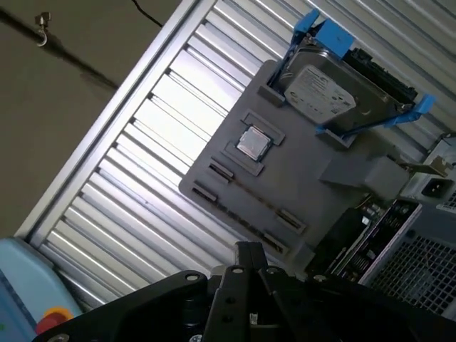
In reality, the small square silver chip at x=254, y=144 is 1.4 inches wide.
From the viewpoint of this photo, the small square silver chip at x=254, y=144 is 13.7 inches away.
